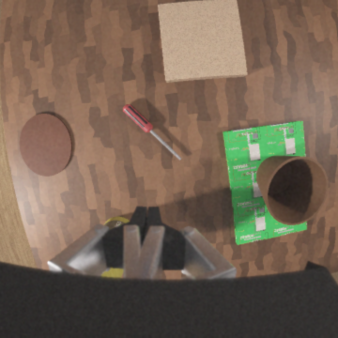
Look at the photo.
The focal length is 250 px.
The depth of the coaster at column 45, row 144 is 0.369 m.
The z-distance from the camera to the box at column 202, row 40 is 0.304 m.
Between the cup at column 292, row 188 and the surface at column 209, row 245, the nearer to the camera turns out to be the surface at column 209, row 245.
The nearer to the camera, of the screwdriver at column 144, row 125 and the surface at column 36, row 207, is the screwdriver at column 144, row 125.
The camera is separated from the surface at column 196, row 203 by 0.380 m.
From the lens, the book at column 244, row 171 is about 0.354 m away.
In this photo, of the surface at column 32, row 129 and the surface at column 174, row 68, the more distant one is the surface at column 32, row 129.
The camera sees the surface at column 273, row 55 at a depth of 0.324 m.
